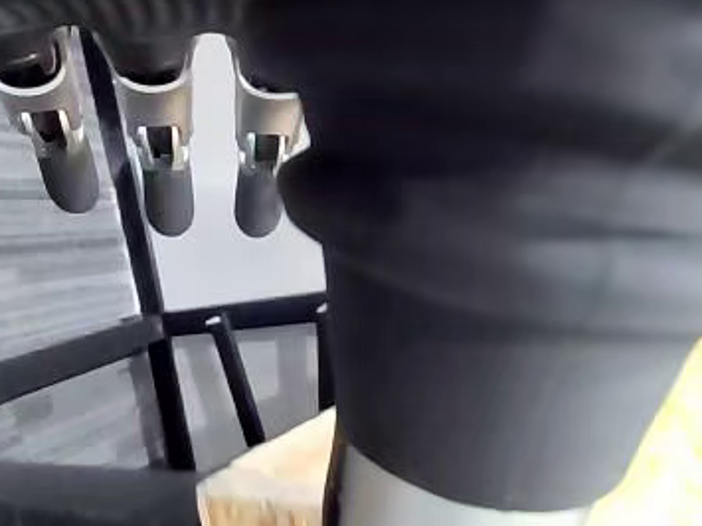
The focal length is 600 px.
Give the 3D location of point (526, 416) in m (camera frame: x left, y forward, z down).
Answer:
(-0.018, 0.064, 0.016)

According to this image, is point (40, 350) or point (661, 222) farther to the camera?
point (40, 350)

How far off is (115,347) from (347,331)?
0.889m

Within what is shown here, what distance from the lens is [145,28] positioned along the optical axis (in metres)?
0.085

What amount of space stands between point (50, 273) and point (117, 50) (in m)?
0.798

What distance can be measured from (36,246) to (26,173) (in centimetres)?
10.4

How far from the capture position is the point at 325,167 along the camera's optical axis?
66 millimetres

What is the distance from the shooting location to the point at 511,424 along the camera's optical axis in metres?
0.065

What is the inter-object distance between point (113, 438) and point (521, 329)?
0.936m

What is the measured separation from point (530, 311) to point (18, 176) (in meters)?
0.901

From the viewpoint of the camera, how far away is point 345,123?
6.2 centimetres

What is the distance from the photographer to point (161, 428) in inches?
37.72

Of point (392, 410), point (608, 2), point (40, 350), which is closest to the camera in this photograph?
point (608, 2)

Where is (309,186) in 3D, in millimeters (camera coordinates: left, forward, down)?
(5, 67, -8)

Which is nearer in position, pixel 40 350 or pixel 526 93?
pixel 526 93

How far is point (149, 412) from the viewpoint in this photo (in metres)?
0.941

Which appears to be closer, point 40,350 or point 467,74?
point 467,74

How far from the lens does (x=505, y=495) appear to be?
2.70 inches

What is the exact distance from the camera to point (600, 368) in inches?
2.46

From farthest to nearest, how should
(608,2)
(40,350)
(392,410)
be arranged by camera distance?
(40,350) → (392,410) → (608,2)

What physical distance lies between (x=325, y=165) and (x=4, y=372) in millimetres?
792

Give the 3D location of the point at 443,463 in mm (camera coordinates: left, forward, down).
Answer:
(-10, 68, 23)

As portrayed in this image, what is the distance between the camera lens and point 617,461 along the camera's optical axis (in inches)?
2.75
